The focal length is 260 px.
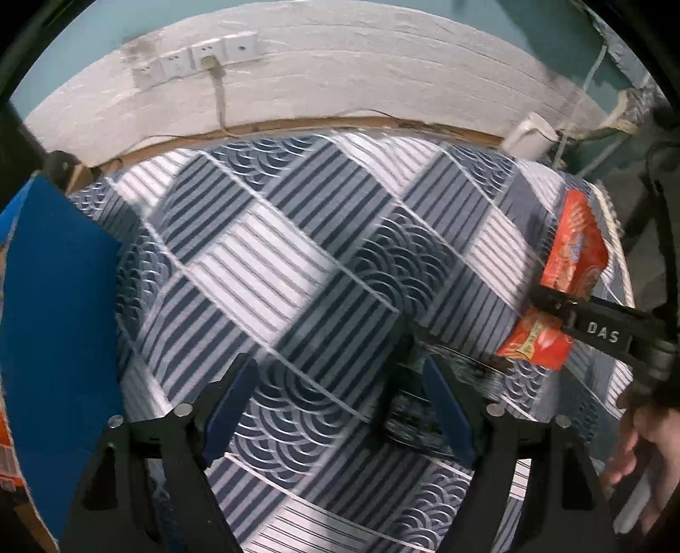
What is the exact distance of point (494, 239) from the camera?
20.4 cm

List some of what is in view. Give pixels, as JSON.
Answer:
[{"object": "blue box", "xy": [55, 319]}]

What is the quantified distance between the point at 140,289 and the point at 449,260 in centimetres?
23.5

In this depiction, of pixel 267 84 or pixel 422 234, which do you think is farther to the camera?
pixel 267 84

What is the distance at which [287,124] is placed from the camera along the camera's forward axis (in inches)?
25.57

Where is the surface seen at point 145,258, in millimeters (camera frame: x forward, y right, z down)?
(152, -141, -21)

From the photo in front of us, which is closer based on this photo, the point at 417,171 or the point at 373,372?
the point at 373,372

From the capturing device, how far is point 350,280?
6.91 inches

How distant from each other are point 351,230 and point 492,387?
0.546 ft

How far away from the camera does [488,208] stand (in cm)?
20.6

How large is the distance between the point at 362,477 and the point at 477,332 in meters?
0.139

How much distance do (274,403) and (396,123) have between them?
0.822m

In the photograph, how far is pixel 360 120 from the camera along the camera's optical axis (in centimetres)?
67.0

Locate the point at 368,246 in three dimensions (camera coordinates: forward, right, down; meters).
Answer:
(0.183, 0.021, -0.028)

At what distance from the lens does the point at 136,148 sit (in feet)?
1.839

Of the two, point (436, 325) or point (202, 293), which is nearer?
point (202, 293)

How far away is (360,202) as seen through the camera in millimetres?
184

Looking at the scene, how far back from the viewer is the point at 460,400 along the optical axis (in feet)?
0.249
